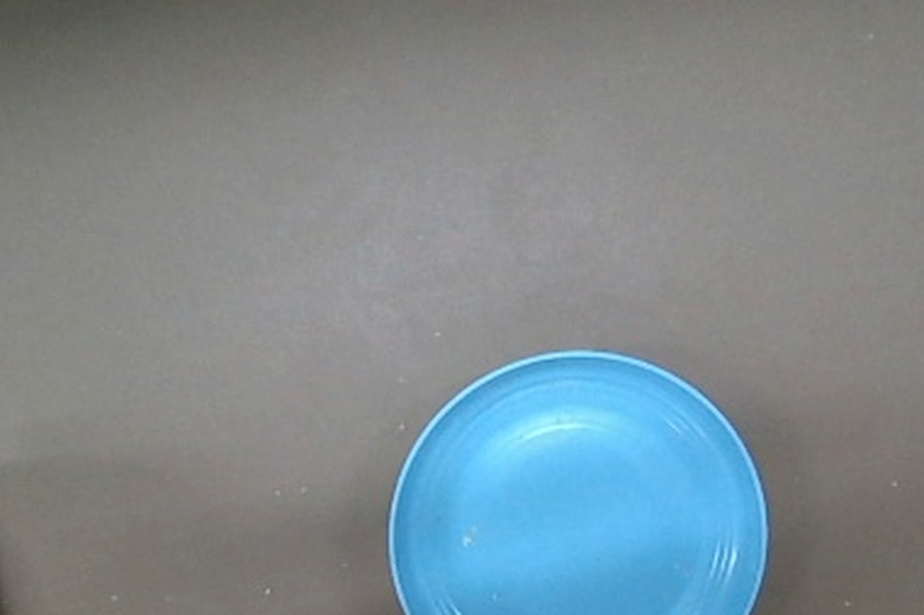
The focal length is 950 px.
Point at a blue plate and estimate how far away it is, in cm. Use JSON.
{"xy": [577, 545], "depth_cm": 51.2}
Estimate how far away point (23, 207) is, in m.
0.50
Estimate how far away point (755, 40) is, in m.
0.49
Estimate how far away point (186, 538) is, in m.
0.52
